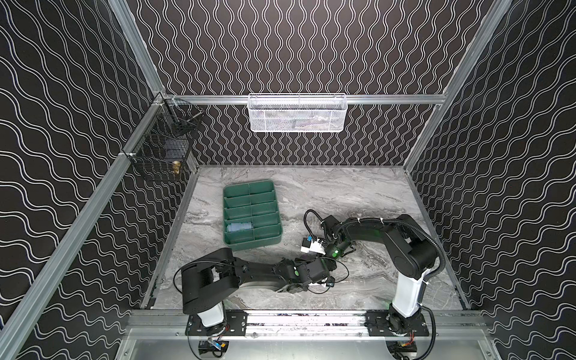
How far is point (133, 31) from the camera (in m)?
0.749
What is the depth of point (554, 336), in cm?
55.2
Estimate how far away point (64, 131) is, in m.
0.534
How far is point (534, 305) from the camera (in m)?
0.598
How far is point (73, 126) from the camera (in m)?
0.559
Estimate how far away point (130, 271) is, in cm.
77.2
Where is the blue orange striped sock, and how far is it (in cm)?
(237, 226), 94.7 cm
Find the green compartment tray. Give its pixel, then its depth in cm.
(255, 202), 102.4 cm
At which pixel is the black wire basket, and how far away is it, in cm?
(163, 147), 93.9 cm
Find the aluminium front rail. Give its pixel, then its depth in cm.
(277, 326), 76.7 cm
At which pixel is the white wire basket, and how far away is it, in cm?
(302, 113), 104.0 cm
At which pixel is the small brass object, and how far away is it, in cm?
(175, 164), 83.1 cm
